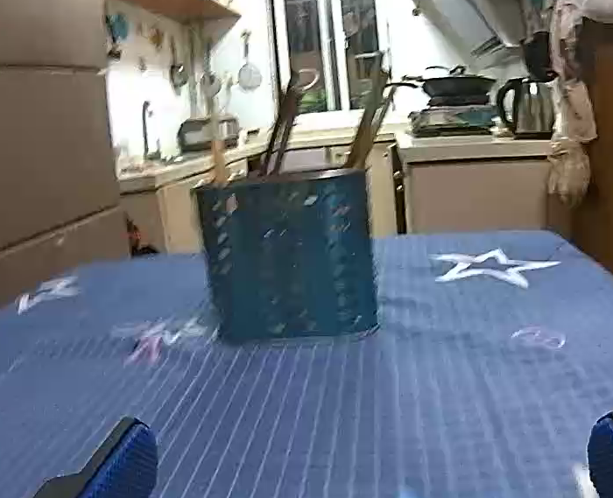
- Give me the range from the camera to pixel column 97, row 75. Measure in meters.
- 1.231 m, roughly.
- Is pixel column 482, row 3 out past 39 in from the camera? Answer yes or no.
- Yes
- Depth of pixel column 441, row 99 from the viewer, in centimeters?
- I'd say 213.1 cm.
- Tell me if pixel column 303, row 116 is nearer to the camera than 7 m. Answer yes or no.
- Yes
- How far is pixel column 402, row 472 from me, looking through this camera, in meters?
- Pixel column 402, row 472 sits about 0.263 m away.
